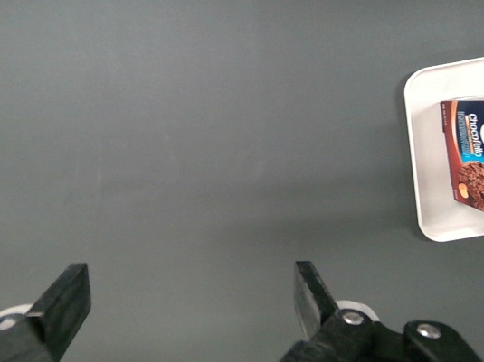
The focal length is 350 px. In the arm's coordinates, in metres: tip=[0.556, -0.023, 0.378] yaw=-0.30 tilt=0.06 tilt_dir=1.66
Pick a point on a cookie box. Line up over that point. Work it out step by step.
Cookie box: pixel (476, 155)
Going straight down, the gripper lands at: (210, 159)
Error right in the picture ≈ 0.337 m
Error up in the picture ≈ 0.011 m
Picture right, in the arm's axes = (cos(yaw), sin(yaw)) = (cos(-0.30), sin(-0.30)) = (0.955, -0.296)
Picture up, in the arm's axes = (-sin(yaw), cos(yaw)) = (0.296, 0.955)
Move = error right × picture right + error up × picture up = 0.337 × (0.955, -0.296) + 0.011 × (0.296, 0.955) = (0.325, -0.089) m
Target = tip + move = (0.556, -0.023) + (0.325, -0.089) = (0.881, -0.112) m
Distance to move = √(0.325² + (-0.089)²) = 0.337 m
Lined up before the move (within 0.02 m)? 0.337 ≥ 0.02, so no
